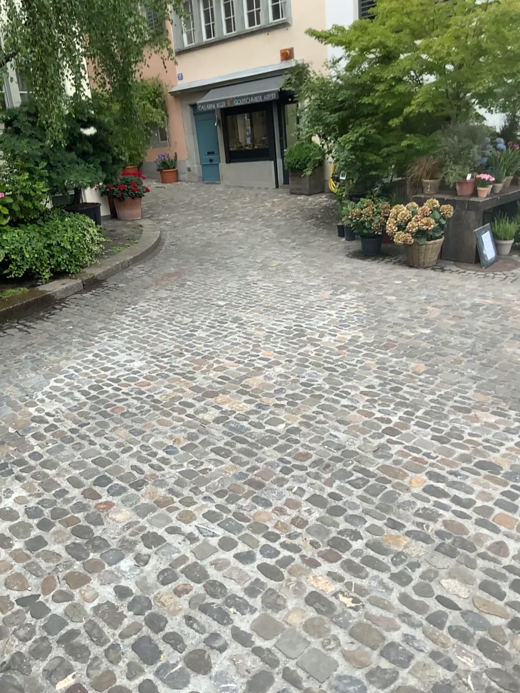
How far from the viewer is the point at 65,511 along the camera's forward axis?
2627 mm

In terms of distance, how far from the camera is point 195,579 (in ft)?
7.17

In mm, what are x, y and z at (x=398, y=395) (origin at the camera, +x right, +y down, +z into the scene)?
(885, 358, 3654)

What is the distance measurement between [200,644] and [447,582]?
92 centimetres

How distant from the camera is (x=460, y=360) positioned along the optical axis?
4.15 m

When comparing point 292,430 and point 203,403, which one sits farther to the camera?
point 203,403

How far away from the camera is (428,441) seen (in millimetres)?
3088

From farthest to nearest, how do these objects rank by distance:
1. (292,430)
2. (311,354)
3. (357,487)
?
(311,354)
(292,430)
(357,487)

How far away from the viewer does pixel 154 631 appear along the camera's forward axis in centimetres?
196

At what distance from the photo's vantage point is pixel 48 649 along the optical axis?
1.90 meters

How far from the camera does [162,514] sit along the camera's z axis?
258 cm

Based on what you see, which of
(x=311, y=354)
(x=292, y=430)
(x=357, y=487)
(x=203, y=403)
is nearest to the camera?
(x=357, y=487)

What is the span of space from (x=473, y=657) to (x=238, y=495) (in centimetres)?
121

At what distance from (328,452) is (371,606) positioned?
1.08 meters

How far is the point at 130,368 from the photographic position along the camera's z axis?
4.34m

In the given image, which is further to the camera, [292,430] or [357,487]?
[292,430]

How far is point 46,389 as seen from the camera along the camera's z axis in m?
4.02

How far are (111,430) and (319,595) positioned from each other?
174 centimetres

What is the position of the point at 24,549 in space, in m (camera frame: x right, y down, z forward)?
(-0.97, 0.88, 2.39)

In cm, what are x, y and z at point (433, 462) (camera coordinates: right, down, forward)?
(87, 62, 288)

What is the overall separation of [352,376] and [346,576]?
6.41 ft

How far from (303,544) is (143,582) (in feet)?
2.12
